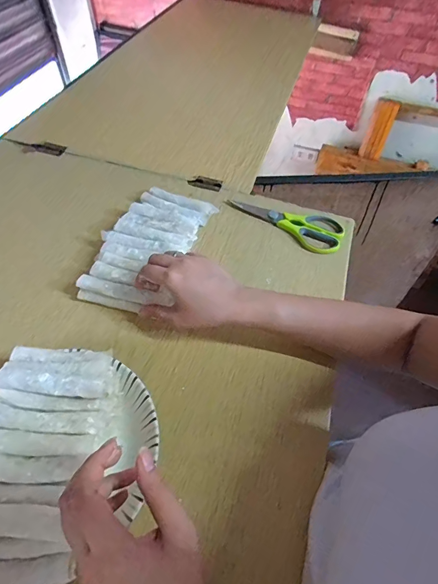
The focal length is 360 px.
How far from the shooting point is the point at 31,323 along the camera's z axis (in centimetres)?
47.9

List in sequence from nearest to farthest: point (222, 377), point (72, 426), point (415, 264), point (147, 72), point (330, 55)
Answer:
point (72, 426) < point (222, 377) < point (147, 72) < point (415, 264) < point (330, 55)

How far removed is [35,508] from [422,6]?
1639mm

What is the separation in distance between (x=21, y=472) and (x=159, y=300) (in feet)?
0.748

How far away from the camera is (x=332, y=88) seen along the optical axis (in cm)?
135.3

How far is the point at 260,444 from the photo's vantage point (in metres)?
0.394

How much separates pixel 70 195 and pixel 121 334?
30.1cm

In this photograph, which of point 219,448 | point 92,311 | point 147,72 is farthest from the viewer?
point 147,72

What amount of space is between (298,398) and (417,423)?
6.11 inches

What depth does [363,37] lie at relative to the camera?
1.245 metres

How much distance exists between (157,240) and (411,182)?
2.252 feet

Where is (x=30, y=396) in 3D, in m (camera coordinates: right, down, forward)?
(-0.185, 0.103, 0.362)

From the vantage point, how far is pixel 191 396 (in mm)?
426

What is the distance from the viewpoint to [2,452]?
1.119 ft

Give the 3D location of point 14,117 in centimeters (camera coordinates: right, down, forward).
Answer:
(-89.4, -76.4, 159.6)

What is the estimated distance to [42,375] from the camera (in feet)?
1.199

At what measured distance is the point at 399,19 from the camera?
1.200 metres

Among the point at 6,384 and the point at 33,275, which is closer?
the point at 6,384

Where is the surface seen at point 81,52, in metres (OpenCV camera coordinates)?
(-0.602, -1.055, 1.586)

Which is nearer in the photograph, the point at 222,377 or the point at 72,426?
the point at 72,426

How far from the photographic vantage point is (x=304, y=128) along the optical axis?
1.527 meters

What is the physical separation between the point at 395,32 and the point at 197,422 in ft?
4.830

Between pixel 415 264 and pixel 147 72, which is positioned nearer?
pixel 147 72
